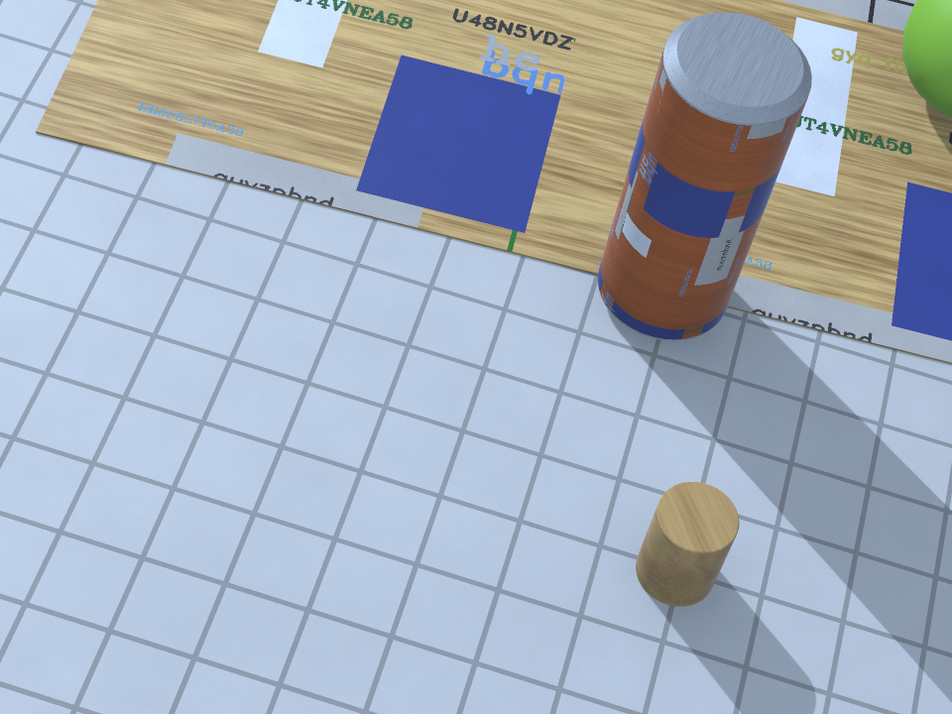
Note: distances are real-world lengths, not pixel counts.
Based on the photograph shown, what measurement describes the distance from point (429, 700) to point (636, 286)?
0.18 meters

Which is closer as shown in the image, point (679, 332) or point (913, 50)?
point (679, 332)

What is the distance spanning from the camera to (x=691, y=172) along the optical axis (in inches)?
28.32

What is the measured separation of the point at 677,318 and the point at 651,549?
10.7cm

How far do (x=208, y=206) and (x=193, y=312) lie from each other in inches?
2.10

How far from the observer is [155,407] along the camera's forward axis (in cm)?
75.2

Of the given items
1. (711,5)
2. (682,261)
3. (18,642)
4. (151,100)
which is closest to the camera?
(18,642)

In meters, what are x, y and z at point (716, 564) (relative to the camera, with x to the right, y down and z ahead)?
(0.084, 0.073, 0.713)

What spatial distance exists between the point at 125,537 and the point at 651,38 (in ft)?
1.11

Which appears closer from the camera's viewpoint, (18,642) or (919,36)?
(18,642)

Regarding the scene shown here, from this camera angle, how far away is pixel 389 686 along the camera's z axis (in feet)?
2.29

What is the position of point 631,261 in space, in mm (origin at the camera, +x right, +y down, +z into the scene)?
(59, -36, 772)

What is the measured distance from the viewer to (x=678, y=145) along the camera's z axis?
28.11 inches

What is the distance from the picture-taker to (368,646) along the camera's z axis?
0.71 meters

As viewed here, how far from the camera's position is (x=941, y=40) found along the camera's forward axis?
2.804 ft

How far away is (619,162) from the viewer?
854mm

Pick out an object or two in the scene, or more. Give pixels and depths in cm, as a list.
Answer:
- cylinder (686, 543): 70.3 cm

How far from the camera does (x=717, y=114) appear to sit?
69.5cm
